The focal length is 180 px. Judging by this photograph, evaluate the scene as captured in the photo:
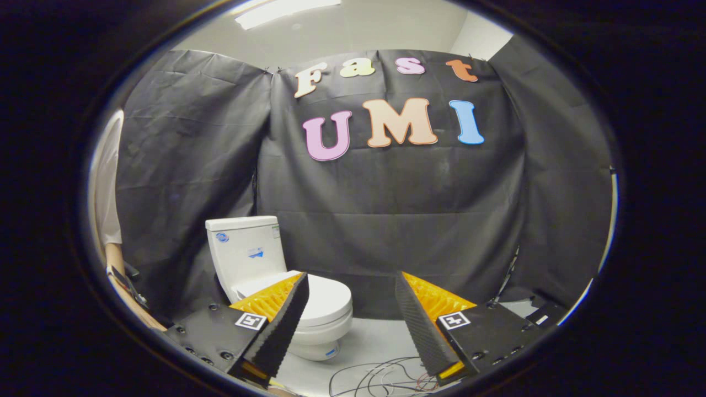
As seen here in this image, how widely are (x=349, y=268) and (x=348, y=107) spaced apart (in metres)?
0.976

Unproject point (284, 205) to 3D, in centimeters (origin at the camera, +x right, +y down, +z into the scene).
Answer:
(-41.0, 0.2, 96.8)

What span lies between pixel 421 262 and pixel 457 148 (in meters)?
0.639

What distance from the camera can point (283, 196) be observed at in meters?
0.967

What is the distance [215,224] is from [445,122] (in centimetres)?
109.7

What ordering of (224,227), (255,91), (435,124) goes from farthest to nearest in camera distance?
1. (255,91)
2. (435,124)
3. (224,227)

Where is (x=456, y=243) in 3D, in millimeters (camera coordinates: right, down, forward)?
(467, 204, 744)

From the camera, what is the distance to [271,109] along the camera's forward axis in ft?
3.100

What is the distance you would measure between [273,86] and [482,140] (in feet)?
4.527

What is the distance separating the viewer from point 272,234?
76.5 cm

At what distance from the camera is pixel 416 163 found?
30.10 inches

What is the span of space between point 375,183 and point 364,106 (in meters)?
0.461

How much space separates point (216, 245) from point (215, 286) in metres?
0.324

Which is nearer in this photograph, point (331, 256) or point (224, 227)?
point (224, 227)

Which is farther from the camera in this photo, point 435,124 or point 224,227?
point 435,124

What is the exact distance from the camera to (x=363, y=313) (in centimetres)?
88.5

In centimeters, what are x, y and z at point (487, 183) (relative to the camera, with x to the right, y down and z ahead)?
(61.0, -11.7, 68.3)

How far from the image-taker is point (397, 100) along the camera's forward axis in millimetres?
737

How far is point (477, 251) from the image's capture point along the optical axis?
710mm

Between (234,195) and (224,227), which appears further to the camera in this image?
(234,195)

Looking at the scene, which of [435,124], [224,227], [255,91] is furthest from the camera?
[255,91]

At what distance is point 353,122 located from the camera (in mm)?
824

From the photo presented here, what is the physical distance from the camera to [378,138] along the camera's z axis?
79.2 centimetres
